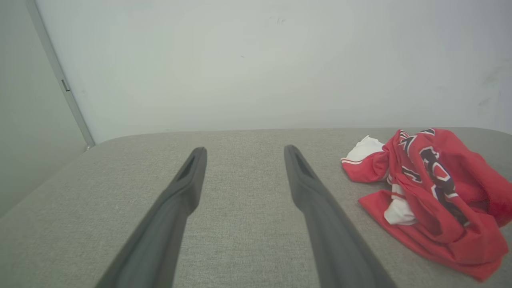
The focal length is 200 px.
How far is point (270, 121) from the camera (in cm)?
66.7
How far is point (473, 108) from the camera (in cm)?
66.4
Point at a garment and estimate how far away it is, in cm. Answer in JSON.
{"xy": [443, 210], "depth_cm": 18.1}
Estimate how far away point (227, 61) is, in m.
0.580
